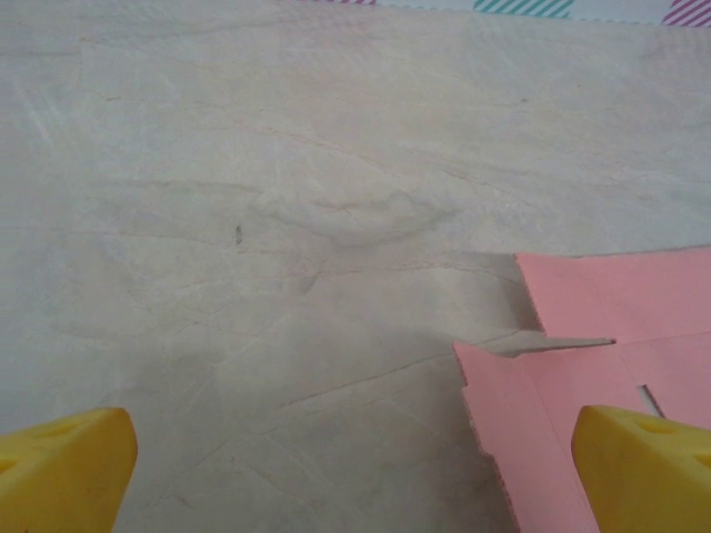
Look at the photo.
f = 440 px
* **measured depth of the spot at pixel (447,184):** 227 mm
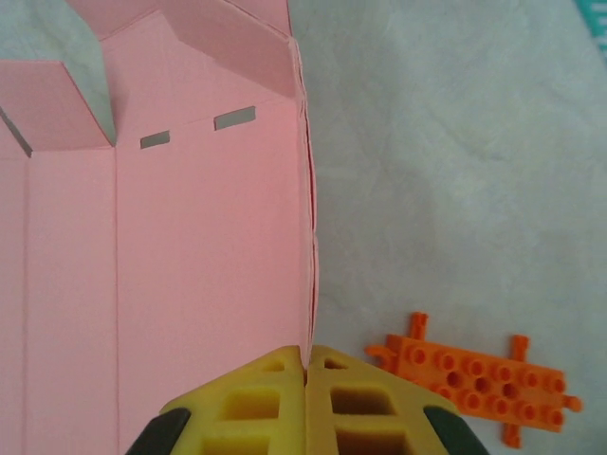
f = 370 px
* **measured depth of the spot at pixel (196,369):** 133 mm
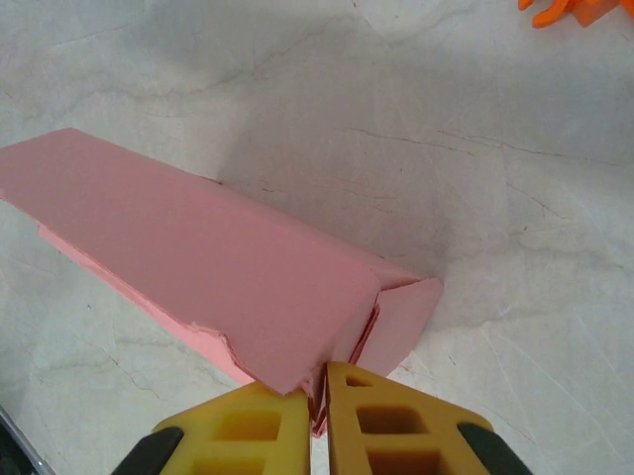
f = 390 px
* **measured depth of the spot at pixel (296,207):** 224 mm
